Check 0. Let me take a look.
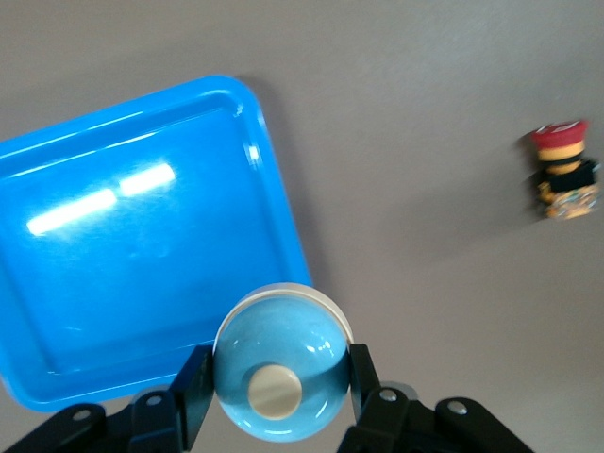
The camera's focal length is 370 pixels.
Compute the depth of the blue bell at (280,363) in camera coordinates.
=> about 13.4 cm
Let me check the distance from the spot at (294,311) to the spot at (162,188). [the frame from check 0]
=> about 24.4 cm
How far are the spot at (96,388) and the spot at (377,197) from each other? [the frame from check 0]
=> about 34.3 cm
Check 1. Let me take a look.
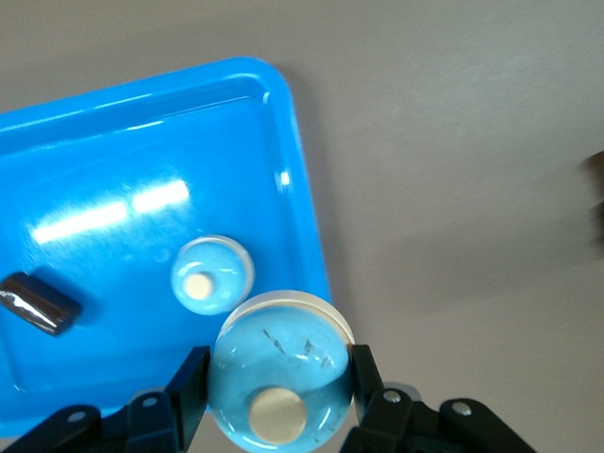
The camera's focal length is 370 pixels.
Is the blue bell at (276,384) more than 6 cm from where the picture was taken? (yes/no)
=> yes
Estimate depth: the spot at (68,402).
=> about 32.7 cm
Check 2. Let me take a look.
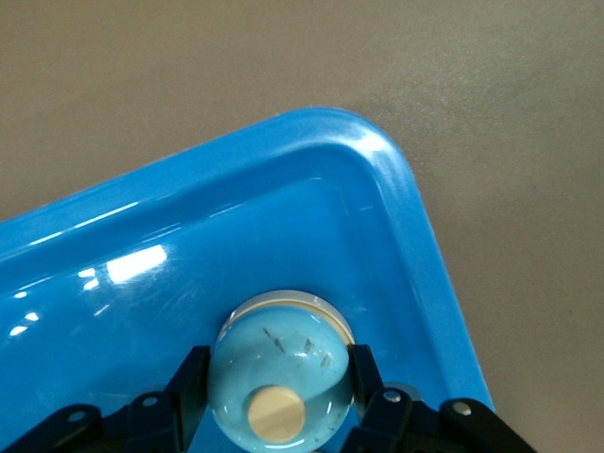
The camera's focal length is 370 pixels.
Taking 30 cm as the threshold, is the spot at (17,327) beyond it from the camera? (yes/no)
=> no
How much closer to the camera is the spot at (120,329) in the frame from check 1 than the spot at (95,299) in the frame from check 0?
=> 4.9 cm
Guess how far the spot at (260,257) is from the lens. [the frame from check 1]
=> about 30.2 cm
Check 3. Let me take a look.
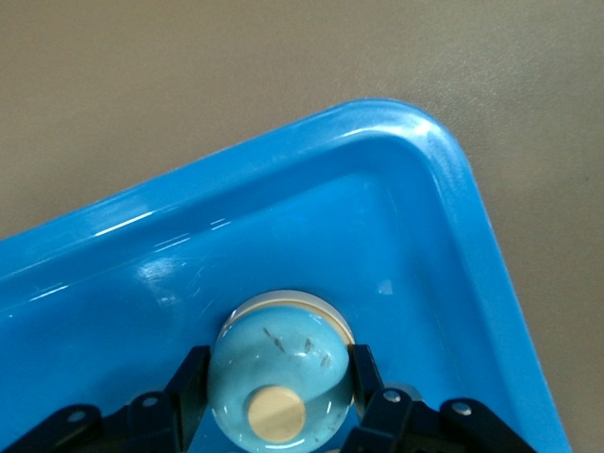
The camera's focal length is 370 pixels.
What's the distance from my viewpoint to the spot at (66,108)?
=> about 16.4 cm
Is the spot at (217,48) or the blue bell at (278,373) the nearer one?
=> the blue bell at (278,373)
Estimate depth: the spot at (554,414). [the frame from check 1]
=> about 30.2 cm
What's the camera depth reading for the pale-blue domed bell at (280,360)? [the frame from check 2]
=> about 12.8 cm
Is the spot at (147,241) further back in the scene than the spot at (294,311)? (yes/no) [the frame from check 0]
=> yes
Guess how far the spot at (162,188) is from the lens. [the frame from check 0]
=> about 34.1 cm
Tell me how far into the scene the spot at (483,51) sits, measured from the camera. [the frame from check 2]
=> about 16.2 cm
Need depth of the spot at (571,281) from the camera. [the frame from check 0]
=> about 34.8 cm
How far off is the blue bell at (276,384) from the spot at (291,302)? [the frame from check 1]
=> about 3.3 cm
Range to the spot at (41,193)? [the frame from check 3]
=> about 16.6 cm
